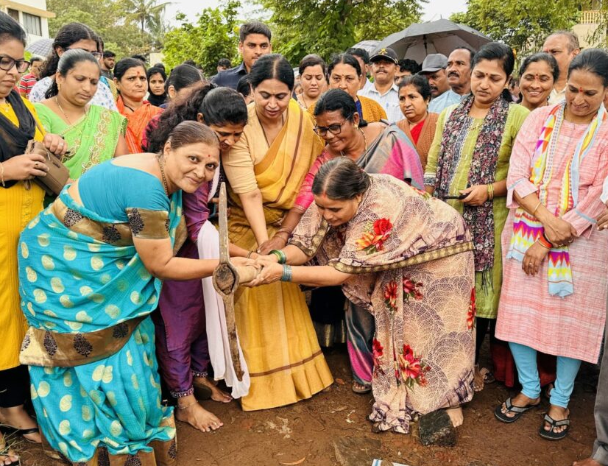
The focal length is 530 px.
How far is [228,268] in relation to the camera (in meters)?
2.46

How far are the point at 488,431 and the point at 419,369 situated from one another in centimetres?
58

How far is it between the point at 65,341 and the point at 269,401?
1.42 meters

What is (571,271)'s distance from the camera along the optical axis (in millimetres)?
3157

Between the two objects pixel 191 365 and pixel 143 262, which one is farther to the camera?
pixel 191 365

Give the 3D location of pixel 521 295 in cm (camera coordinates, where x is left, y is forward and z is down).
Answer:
(-137, 335, 39)

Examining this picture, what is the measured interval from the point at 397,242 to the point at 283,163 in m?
0.95

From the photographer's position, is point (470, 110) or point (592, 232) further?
point (470, 110)

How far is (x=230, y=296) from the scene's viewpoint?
97.7 inches

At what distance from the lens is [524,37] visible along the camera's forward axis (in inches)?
651

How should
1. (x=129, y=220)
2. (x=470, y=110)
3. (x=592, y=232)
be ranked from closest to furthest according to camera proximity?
(x=129, y=220) → (x=592, y=232) → (x=470, y=110)

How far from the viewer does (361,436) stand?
324cm

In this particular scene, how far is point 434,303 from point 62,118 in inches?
103

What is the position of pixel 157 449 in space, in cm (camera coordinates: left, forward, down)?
(81, 295, 120)

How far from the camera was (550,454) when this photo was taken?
312 centimetres

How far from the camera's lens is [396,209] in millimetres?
3148

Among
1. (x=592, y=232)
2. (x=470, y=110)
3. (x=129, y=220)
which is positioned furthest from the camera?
(x=470, y=110)

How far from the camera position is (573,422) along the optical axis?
344 cm

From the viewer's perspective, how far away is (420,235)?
10.4 ft

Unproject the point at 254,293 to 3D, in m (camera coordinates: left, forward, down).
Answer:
(0.34, 3.60, 0.41)

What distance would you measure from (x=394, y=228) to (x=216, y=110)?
124 cm

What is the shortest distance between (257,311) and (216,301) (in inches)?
15.6
